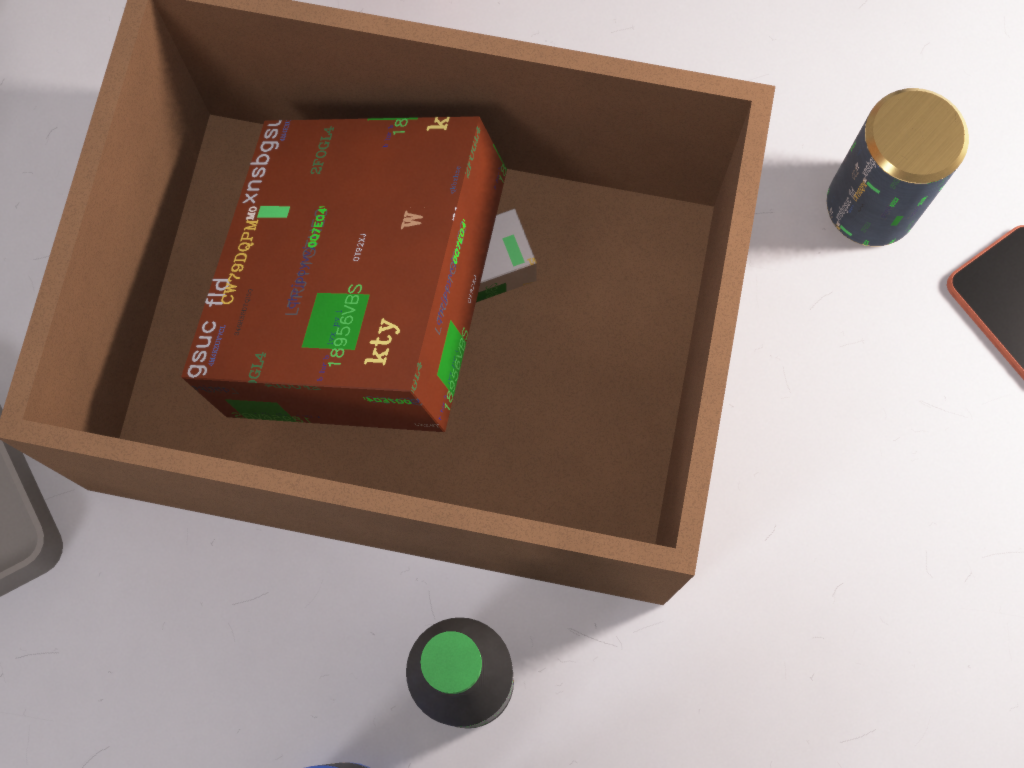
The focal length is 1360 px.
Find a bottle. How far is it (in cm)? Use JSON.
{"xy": [460, 673], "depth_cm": 67.2}
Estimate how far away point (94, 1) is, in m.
1.027
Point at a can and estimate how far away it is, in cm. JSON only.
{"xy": [897, 166], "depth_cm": 85.7}
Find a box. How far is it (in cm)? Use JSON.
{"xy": [350, 273], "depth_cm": 84.4}
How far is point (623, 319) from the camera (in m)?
0.957
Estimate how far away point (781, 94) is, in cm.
100.3
